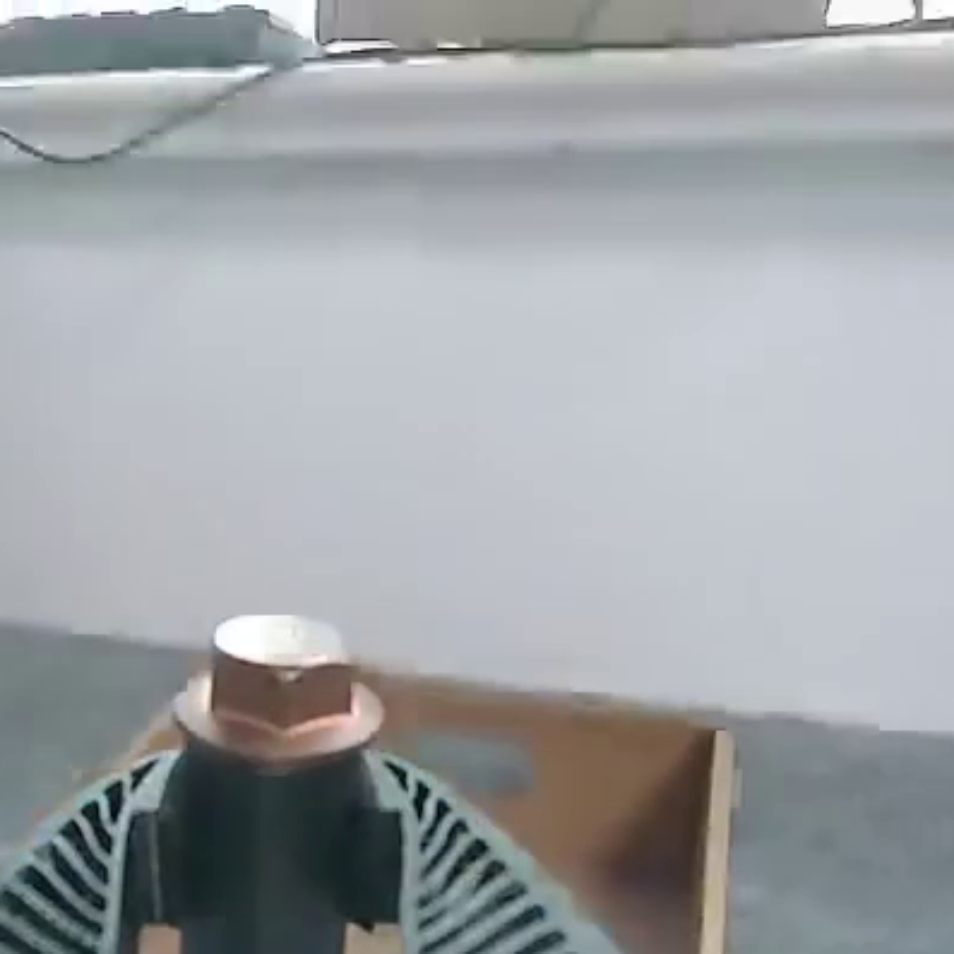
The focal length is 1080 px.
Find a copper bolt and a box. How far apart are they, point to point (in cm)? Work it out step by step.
Copper bolt: pixel (279, 698), depth ~ 11.2 cm
Box: pixel (611, 791), depth ~ 37.2 cm
Difference in the image plane ~ 10.5 cm
Depth difference = 37.2 - 11.2 = 26.0 cm
Straight-line distance = sqrt(difference in the image plane**2 + depth difference**2) = sqrt(10.5**2 + 26.0**2) = 28.0 cm
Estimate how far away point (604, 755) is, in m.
0.368
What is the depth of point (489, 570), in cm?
49.2
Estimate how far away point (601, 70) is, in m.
0.390
